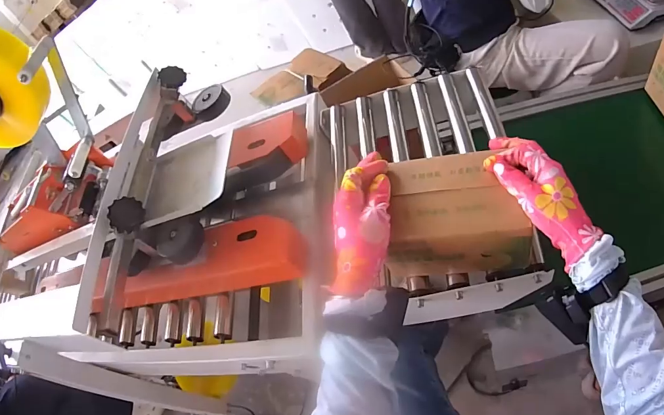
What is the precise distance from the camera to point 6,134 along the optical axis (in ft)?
1.403

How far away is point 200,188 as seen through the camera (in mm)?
578

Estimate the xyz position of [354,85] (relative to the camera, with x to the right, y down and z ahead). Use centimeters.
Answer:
(6.5, -36.3, 116.4)

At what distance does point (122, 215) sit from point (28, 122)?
0.648ft

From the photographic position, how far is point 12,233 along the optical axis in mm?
626

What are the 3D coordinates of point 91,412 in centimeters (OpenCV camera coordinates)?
(-71.1, 58.6, 91.1)

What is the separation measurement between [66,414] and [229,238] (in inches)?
32.85

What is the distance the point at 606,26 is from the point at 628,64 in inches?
4.45

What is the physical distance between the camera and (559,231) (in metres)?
0.356

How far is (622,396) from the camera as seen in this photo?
29.3 cm

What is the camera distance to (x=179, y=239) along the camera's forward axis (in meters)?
0.574

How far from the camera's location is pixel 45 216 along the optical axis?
1.940 feet

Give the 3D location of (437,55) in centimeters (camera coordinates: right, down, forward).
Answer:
(29.6, -43.6, 106.3)

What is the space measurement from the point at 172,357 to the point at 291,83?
0.953 metres

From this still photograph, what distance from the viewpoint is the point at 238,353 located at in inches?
22.60

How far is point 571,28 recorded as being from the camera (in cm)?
82.6
